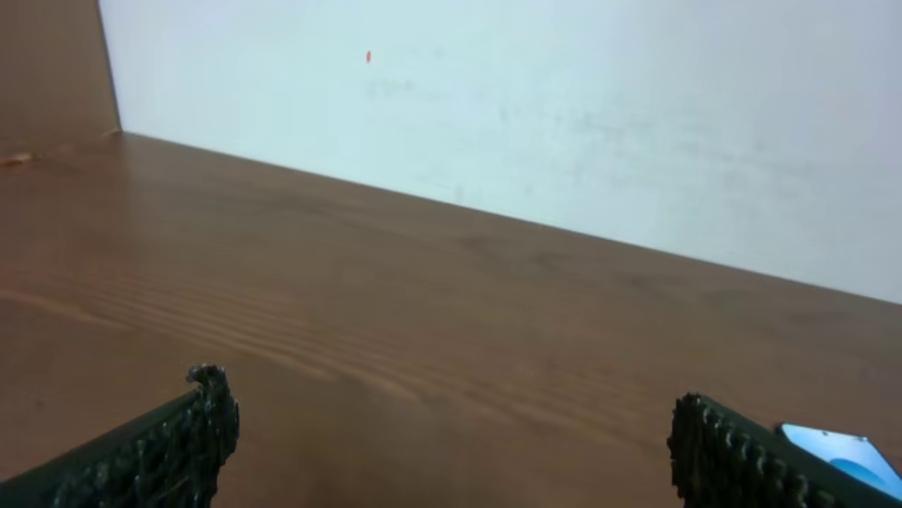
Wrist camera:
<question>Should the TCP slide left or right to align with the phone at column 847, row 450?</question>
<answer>Right.</answer>
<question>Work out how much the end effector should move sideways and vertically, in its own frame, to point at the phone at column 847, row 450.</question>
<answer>30.0 cm to the right, then 21.5 cm down.</answer>
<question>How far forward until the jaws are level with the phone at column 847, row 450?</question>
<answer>17.6 cm.</answer>
